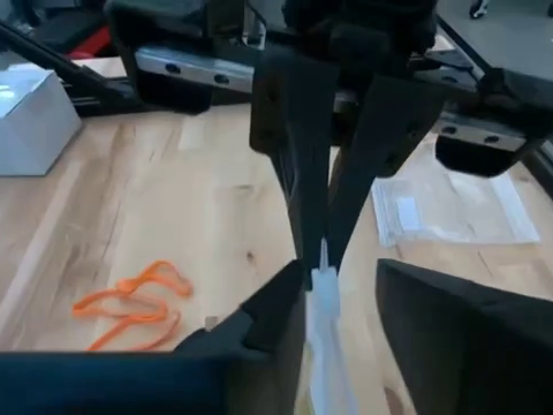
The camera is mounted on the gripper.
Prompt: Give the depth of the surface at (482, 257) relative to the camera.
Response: 13.0 in

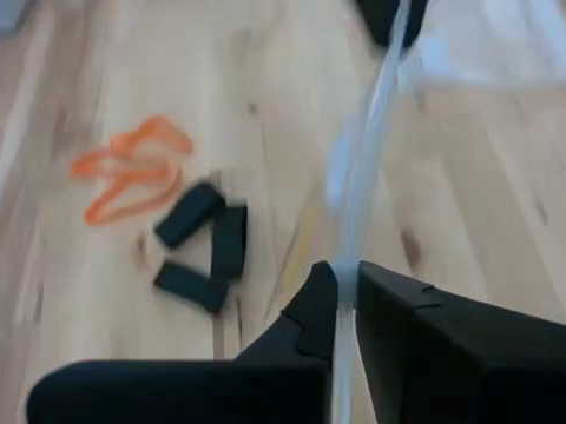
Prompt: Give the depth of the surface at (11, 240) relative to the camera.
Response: 11.3 in

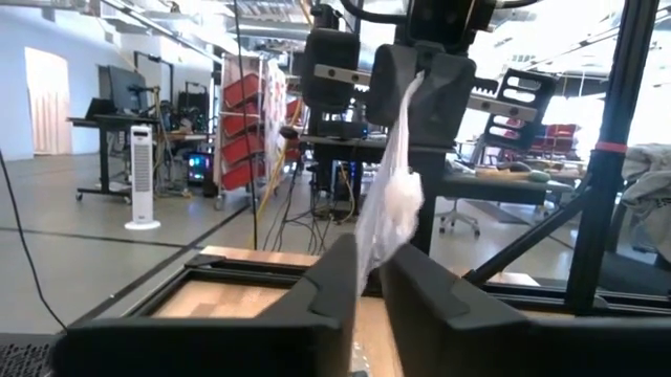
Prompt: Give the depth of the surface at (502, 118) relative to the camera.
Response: 10.2 in

